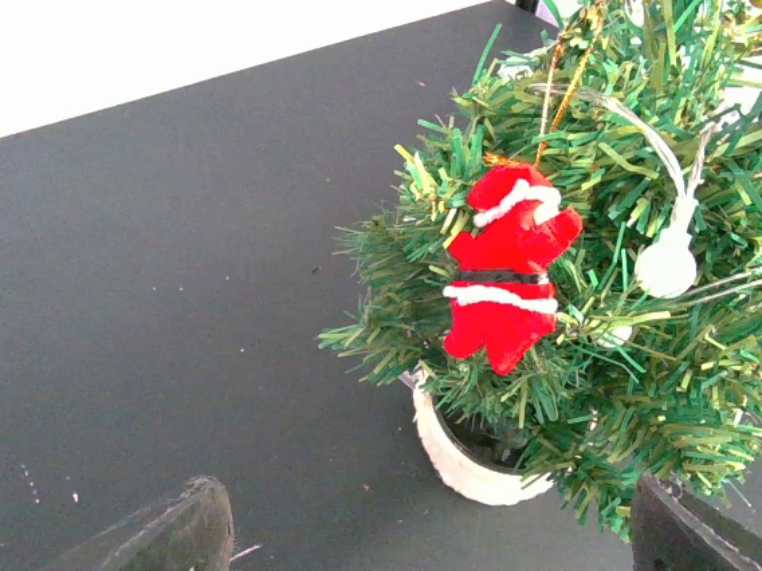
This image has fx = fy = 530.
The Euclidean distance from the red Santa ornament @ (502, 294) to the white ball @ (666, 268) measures 0.04 m.
